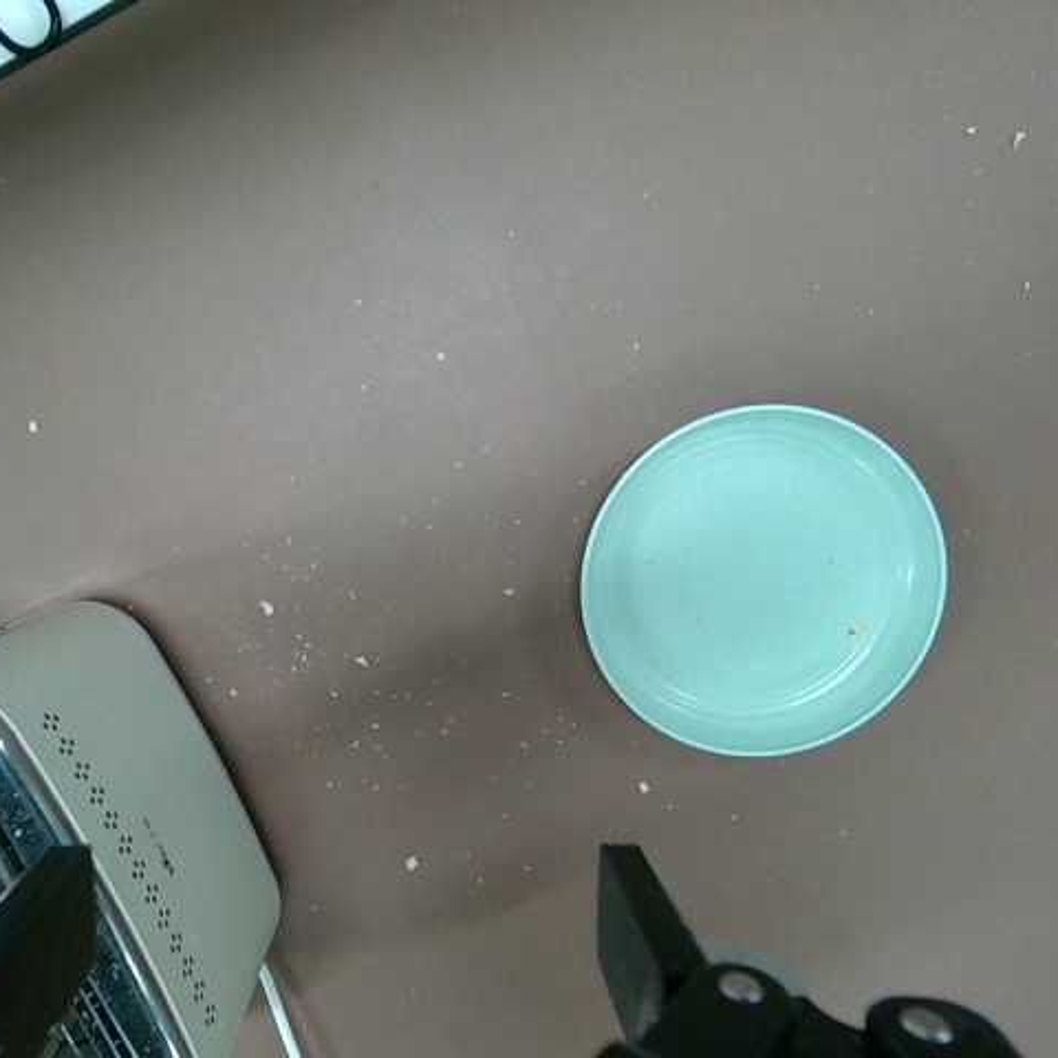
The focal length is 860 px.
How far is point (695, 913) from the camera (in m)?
0.525
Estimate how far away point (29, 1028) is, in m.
0.124
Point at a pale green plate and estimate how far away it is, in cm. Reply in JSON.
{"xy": [765, 556], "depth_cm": 48.4}
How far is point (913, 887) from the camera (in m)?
0.512
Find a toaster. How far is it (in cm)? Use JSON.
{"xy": [51, 732], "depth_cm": 37.6}
